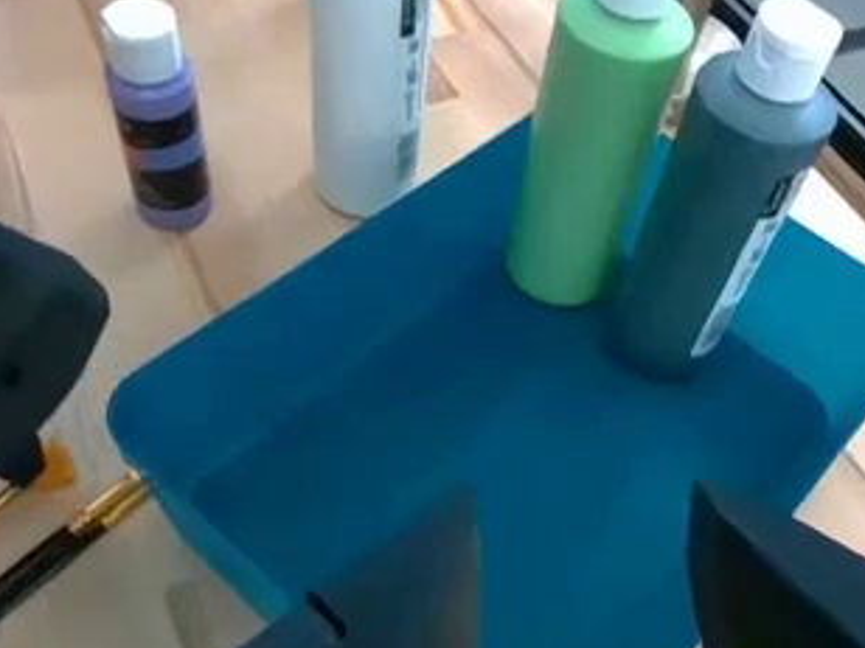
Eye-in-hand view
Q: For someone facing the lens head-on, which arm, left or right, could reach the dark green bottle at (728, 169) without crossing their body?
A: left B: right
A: A
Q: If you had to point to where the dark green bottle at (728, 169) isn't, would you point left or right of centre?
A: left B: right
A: A
